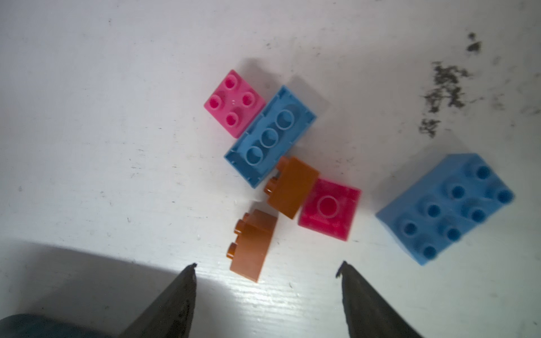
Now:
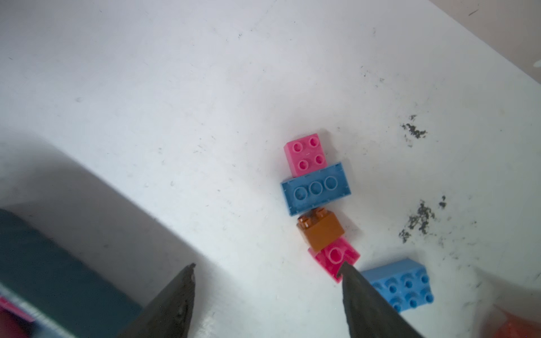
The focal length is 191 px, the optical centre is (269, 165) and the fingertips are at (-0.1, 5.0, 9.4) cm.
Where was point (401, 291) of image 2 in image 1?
[449, 208]
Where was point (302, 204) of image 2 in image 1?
[262, 166]
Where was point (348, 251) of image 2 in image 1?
[344, 192]
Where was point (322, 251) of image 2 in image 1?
[305, 210]
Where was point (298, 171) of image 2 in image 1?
[230, 130]
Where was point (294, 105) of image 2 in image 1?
[202, 56]
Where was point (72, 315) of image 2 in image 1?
out of view
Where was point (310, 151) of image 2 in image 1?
[233, 96]
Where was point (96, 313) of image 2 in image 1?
out of view
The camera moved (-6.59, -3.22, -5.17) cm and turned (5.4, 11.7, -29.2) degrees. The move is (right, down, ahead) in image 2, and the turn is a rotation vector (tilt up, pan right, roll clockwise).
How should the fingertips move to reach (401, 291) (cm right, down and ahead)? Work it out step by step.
In image 1: (449, 208)
Lens distortion: small
Corrected for the turn = (449, 208) rotated by (-5.4, -11.7, 29.2) degrees = (352, 286)
Disparity in x = 352 − 401 = -49 px
Pixels from centre = 352 − 269 = 83 px
Depth = (focal length × move right − pixels from centre × move ahead) ÷ disparity = (191 × (-6.59) − 83 × (-5.17)) ÷ (-49) = (-1258.69 − (-429.11)) ÷ (-49) = -829.58 ÷ (-49) = 16.9 cm
Right of the camera ≈ 11.6 cm
Down from the camera ≈ 10.5 cm
Offset = (right, down, depth) − fingertips = (11.6, 10.5, 16.9) − (-0.1, 5.0, 9.4) = (11.7, 5.5, 7.5) cm
Between the fingers? no
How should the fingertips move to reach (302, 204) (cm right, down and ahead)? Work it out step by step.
In image 1: (262, 166)
Lens distortion: small
Corrected for the turn = (262, 166) rotated by (-5.4, -11.7, 29.2) degrees = (220, 170)
Disparity in x = 220 − 302 = -82 px
Pixels from centre = 220 − 269 = -49 px
Depth = (focal length × move right − pixels from centre × move ahead) ÷ disparity = (191 × (-6.59) − (-49) × (-5.17)) ÷ (-82) = (-1258.69 − 253.33) ÷ (-82) = -1512.02 ÷ (-82) = 18.4 cm
Right of the camera ≈ 3.1 cm
Down from the camera ≈ 3.5 cm
Offset = (right, down, depth) − fingertips = (3.1, 3.5, 18.4) − (-0.1, 5.0, 9.4) = (3.2, -1.5, 9.0) cm
Between the fingers? no
